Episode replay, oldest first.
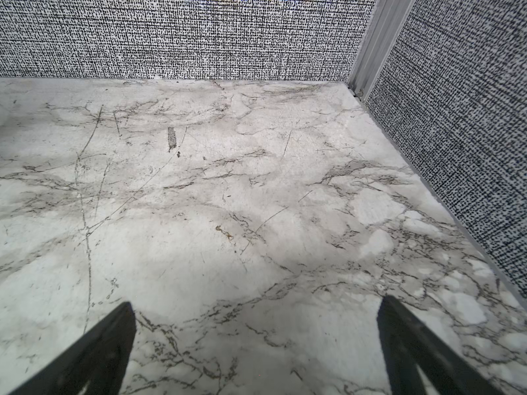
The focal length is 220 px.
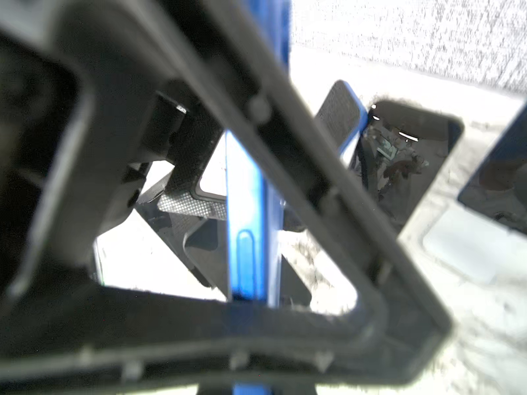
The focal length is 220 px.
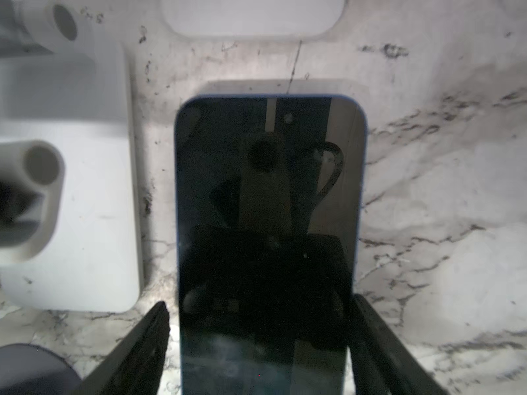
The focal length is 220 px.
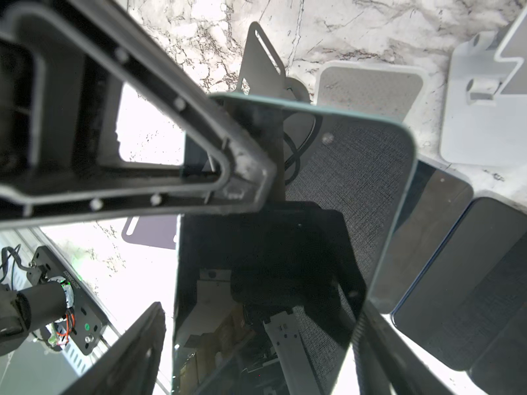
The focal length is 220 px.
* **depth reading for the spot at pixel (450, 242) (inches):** 9.1
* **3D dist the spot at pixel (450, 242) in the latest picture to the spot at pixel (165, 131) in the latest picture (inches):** 14.4
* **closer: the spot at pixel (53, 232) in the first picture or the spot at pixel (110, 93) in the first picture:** spot at pixel (53, 232) in the first picture
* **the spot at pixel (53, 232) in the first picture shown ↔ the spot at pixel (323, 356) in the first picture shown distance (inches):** 9.0
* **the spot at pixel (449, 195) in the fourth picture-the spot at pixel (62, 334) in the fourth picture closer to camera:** spot at pixel (449, 195) in the fourth picture
